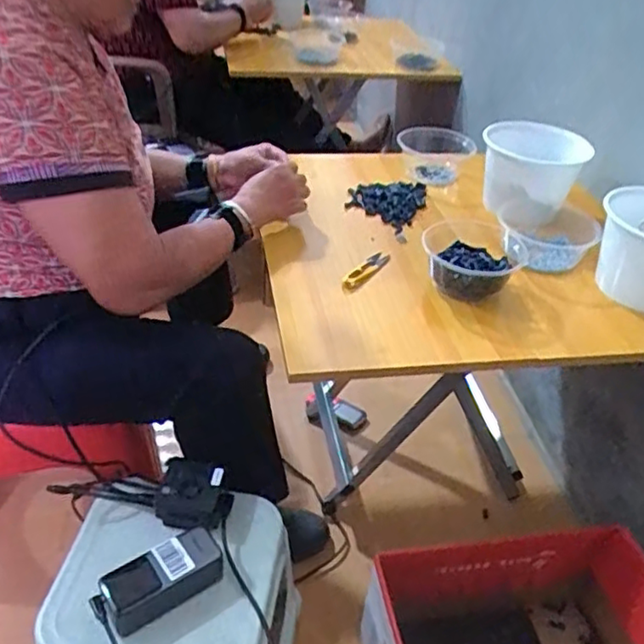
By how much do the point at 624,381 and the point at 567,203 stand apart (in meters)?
0.325

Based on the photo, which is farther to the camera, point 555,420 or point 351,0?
point 351,0

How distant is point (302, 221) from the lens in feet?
3.306

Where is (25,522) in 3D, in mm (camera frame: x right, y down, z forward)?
(-523, 355, 1139)

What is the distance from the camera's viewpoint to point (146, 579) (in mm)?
727

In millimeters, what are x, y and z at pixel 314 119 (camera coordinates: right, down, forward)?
(-24, -660, 2103)

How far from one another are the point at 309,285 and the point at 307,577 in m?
0.512

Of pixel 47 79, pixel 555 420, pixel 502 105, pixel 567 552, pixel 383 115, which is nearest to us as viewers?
pixel 47 79

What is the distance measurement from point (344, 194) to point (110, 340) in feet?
1.544

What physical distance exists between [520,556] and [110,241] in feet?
2.330

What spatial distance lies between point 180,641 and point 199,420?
289mm

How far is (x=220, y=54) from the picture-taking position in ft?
5.552

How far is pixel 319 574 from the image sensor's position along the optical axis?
108.5 cm

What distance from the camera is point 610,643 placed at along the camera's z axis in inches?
38.89

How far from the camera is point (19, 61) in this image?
2.481 feet

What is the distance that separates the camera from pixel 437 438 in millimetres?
1431

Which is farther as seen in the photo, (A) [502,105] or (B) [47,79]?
(A) [502,105]

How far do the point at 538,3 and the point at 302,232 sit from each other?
0.742 metres

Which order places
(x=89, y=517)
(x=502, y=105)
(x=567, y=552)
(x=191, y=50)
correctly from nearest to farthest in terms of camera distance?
(x=89, y=517)
(x=567, y=552)
(x=502, y=105)
(x=191, y=50)

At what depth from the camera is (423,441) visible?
144.7 centimetres

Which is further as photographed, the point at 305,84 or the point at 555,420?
the point at 305,84

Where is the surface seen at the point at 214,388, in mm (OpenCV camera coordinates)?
(-150, 93, 900)

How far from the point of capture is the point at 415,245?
3.147 feet
